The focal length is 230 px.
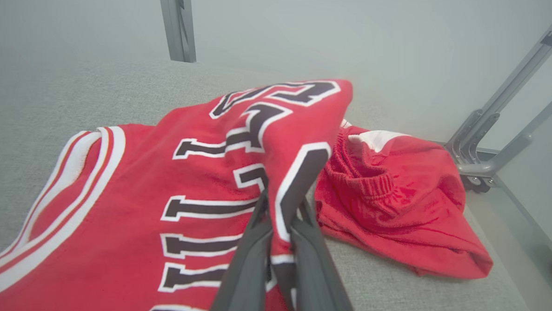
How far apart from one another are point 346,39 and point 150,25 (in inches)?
19.94

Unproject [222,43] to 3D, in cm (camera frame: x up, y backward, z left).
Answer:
(29.9, -63.5, 14.2)

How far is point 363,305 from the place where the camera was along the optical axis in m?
0.157

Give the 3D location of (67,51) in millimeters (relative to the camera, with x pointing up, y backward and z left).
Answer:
(279, -622, 560)

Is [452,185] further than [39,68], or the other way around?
[39,68]

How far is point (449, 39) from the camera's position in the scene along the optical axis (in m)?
0.636

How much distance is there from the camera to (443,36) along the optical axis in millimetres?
631

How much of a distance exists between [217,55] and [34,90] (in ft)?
1.456

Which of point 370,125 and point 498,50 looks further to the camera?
point 498,50

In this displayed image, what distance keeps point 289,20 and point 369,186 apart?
0.567 metres

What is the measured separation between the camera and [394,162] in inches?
8.62

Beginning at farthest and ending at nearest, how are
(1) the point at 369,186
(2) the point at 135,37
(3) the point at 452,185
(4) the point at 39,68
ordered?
(2) the point at 135,37 > (4) the point at 39,68 > (3) the point at 452,185 > (1) the point at 369,186

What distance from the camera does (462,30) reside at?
2.034 ft

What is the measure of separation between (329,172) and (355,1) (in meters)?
0.563

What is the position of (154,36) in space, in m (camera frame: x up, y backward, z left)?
(0.309, -0.616, 0.315)

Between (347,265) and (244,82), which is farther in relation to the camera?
(244,82)

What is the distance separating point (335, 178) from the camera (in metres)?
0.195

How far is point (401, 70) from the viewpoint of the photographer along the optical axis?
0.692m

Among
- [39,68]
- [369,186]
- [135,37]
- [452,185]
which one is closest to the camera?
[369,186]

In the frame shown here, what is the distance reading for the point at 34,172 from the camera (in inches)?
7.58

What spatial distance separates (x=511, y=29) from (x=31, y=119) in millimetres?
1032

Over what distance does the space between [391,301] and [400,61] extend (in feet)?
2.280

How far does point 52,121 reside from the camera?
0.239m
